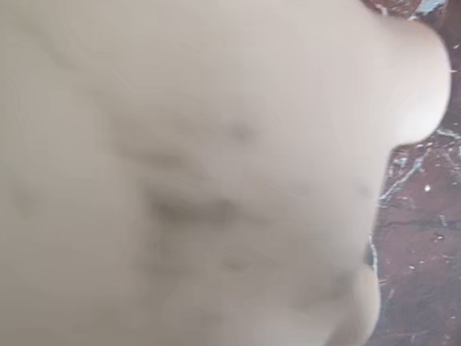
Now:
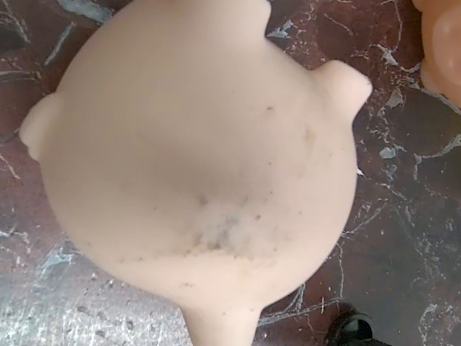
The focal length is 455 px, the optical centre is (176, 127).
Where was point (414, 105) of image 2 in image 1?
out of view
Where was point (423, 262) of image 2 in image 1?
out of view
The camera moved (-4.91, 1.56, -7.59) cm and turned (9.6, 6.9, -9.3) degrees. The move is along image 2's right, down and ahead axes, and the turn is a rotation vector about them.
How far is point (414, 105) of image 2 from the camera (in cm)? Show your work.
Same point in image 1: out of view, so can't triangulate
Depth by eye ≈ 28.8 cm
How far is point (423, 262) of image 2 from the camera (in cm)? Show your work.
Same point in image 1: out of view, so can't triangulate
Depth by eye ≈ 30.6 cm
